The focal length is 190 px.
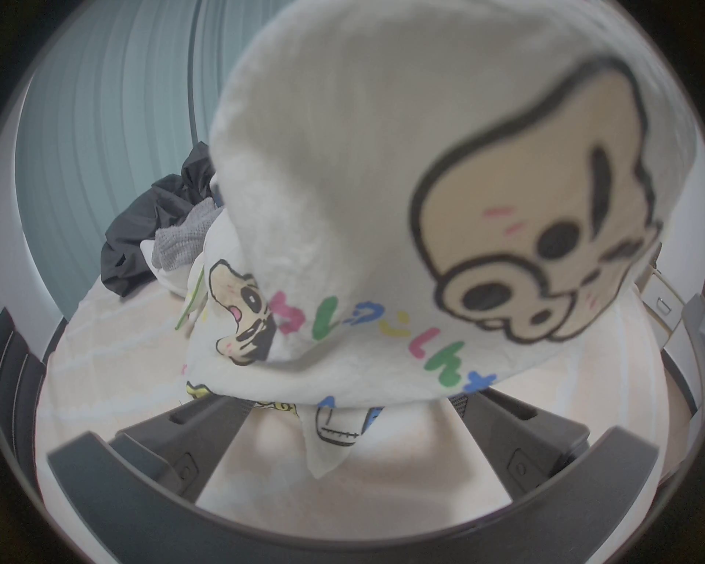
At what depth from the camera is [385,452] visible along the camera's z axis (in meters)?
0.08

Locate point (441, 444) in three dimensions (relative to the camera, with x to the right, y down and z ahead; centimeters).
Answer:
(4.8, 8.7, 7.6)

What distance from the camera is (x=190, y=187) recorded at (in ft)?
0.87

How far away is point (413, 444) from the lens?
0.08 m

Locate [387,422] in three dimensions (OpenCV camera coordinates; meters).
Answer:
(0.019, 0.076, 0.088)

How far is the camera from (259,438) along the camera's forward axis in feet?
0.27

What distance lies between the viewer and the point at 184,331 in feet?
0.45

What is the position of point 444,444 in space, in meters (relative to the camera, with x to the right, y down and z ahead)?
(0.050, 0.088, 0.076)

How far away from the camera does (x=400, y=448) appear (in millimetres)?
77

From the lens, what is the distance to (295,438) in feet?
0.27

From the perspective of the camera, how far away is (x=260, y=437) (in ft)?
0.27

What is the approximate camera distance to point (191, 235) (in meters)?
0.14
